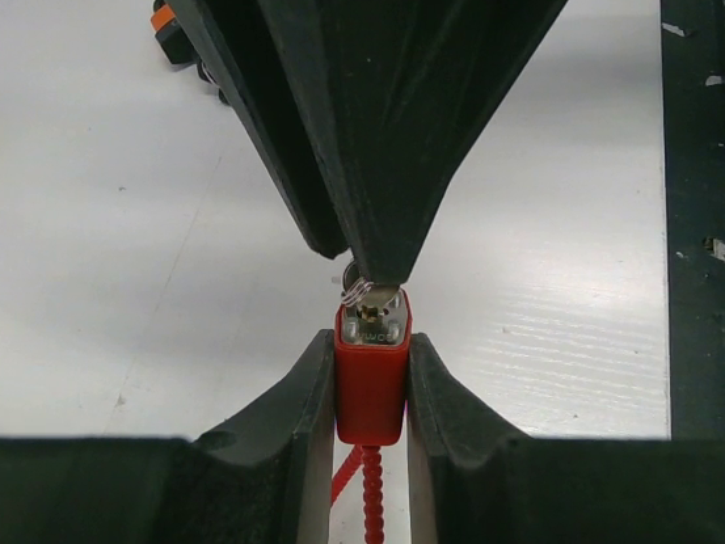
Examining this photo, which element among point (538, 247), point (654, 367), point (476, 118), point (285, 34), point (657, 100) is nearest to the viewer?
point (285, 34)

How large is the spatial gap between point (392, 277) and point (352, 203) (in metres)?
0.024

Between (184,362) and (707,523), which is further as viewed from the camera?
(184,362)

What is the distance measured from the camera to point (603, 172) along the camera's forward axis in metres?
0.249

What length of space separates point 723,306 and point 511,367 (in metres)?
0.105

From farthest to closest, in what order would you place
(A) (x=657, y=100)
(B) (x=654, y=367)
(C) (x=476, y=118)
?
1. (A) (x=657, y=100)
2. (B) (x=654, y=367)
3. (C) (x=476, y=118)

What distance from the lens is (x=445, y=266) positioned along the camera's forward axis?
24.1 centimetres

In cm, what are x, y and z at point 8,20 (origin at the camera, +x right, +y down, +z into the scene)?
(-27.7, -19.7, 41.0)

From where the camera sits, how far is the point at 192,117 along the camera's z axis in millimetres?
321

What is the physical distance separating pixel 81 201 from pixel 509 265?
24.7cm

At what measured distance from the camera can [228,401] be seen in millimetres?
231

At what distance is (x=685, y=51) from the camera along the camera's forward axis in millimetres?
293

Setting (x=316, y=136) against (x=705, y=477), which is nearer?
(x=705, y=477)

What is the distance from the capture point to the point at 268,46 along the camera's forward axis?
3.87 inches

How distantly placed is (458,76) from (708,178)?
222mm

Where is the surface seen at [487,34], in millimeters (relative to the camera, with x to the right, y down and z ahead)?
(25, -48, 101)

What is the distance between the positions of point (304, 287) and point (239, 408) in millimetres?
63

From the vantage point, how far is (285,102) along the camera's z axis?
0.347ft

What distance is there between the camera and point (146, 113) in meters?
0.331

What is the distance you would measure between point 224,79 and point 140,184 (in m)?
0.221

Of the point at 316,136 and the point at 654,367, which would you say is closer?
the point at 316,136

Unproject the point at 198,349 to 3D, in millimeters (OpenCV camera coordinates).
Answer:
(-78, 37, 246)

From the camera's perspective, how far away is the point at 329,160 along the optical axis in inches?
3.78
